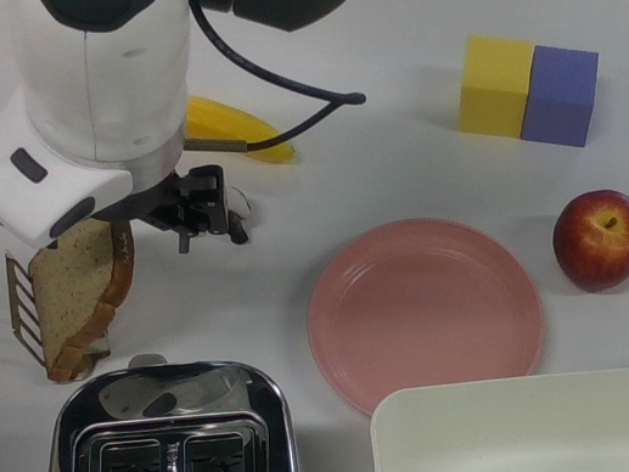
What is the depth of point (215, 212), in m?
0.747
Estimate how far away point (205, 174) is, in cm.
73.4
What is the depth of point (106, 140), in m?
0.581
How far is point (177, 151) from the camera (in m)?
0.639
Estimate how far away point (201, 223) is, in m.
0.778
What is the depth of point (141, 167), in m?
0.616
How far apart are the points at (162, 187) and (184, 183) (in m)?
0.048
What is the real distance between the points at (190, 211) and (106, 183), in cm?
17.2
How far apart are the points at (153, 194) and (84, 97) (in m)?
0.147
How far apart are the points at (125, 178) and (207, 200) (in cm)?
11.8
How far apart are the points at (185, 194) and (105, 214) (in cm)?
6.8
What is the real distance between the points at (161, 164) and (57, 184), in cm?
5.9
